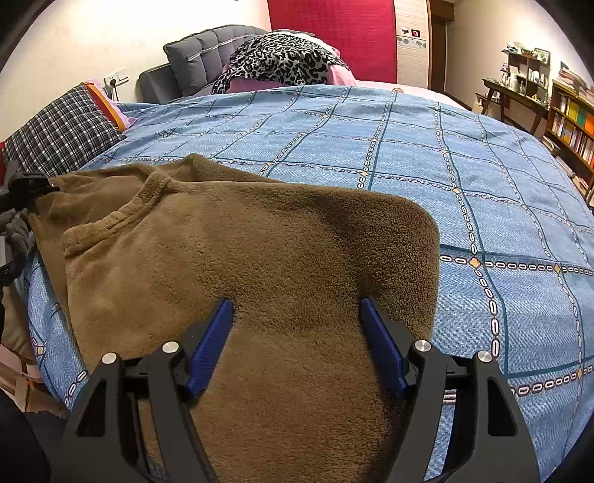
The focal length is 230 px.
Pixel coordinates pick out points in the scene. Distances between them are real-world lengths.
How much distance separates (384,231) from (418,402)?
0.093 metres

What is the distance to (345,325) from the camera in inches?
4.09

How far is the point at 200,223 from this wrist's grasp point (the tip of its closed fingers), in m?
0.089

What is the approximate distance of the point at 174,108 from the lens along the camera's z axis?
0.666 m

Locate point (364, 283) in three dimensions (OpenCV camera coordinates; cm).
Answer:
(3.6, 2.1, 11.4)

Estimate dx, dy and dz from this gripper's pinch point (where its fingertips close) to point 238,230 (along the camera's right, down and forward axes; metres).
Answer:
(-0.037, -0.044, 0.015)

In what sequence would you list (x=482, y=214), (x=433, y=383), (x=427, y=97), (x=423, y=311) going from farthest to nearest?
(x=427, y=97) → (x=482, y=214) → (x=423, y=311) → (x=433, y=383)

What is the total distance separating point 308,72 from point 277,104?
0.503 m

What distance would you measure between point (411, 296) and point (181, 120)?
0.737m

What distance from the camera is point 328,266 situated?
124 mm

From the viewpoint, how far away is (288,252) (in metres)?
0.131

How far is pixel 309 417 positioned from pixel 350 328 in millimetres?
46

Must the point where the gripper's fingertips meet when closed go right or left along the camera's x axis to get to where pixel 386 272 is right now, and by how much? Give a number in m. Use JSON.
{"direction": "right", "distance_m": 0.047}

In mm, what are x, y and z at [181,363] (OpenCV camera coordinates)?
(-40, 43, 66)

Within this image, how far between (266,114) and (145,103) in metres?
0.769

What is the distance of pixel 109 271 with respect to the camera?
14.0 cm

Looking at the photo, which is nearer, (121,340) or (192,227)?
(121,340)

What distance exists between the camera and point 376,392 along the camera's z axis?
0.074 m

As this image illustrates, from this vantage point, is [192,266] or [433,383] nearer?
[433,383]

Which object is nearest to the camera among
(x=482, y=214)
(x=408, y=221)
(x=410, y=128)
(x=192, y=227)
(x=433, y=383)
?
(x=433, y=383)

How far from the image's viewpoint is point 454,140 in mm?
345

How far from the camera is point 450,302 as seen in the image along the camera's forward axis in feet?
0.436

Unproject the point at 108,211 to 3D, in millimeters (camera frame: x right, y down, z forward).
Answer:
(-246, -41, 224)

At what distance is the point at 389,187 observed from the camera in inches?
9.79

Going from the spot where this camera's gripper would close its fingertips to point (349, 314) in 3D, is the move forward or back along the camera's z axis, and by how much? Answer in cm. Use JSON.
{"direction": "back", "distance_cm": 2.2}

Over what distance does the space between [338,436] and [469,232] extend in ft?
0.725

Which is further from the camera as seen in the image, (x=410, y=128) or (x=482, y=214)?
(x=410, y=128)
